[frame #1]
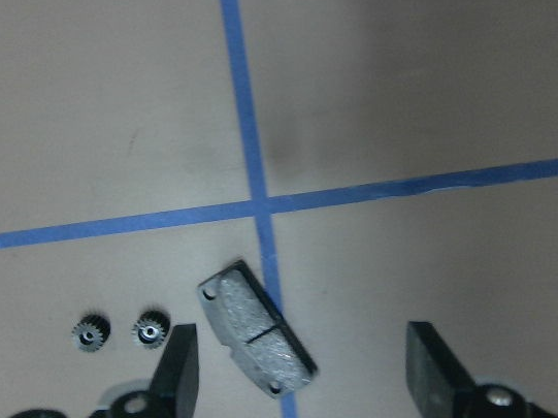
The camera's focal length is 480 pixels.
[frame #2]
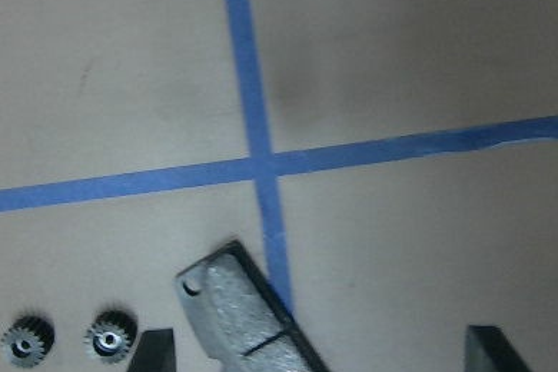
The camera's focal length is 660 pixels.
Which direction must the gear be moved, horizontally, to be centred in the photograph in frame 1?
right

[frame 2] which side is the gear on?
left

